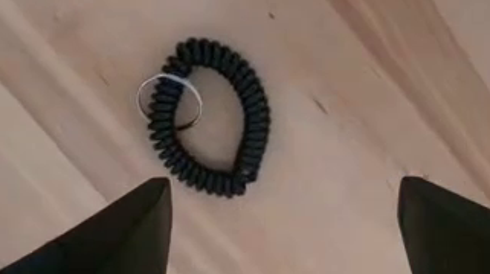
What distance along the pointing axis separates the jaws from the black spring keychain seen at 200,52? 0.076 m
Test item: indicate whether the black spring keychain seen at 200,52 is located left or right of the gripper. left
